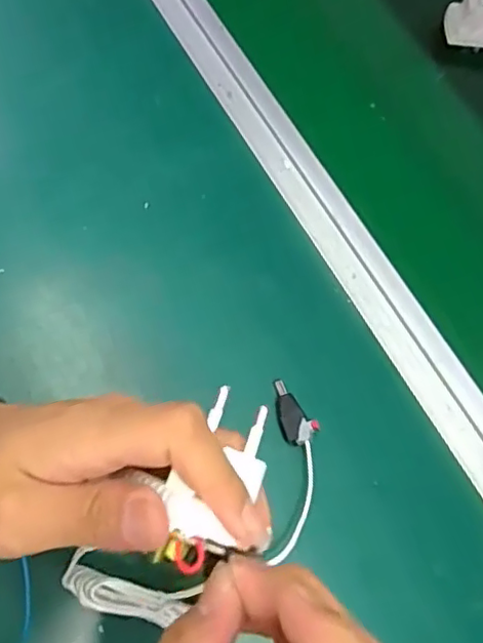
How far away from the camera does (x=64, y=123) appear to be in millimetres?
419

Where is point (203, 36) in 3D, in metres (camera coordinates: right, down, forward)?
(-0.030, -0.226, 0.452)

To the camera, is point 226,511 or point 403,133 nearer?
point 226,511

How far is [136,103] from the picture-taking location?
17.01 inches

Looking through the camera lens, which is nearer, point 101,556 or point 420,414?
point 101,556

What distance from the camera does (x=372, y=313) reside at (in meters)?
0.405

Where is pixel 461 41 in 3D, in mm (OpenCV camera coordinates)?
(177, -229, 488)

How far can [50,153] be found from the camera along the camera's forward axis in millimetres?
416

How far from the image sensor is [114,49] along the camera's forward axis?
43.8cm

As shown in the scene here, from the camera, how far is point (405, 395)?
394 mm

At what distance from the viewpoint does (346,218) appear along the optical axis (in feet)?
1.366

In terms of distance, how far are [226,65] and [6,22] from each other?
176mm

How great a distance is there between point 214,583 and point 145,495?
1.27 inches

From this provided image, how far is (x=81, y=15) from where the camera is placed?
1.436 feet

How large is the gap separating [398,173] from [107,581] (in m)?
0.453

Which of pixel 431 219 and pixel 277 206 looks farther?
pixel 431 219

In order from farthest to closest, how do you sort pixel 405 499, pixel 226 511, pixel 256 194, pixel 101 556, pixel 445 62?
pixel 445 62 → pixel 256 194 → pixel 405 499 → pixel 101 556 → pixel 226 511

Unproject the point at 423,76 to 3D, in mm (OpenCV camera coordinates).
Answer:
(158, -217, 528)

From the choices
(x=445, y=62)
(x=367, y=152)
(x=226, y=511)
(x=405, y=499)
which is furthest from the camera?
(x=367, y=152)

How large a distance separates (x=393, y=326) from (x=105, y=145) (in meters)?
0.241

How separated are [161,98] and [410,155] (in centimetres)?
25.7

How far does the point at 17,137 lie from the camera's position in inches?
16.26
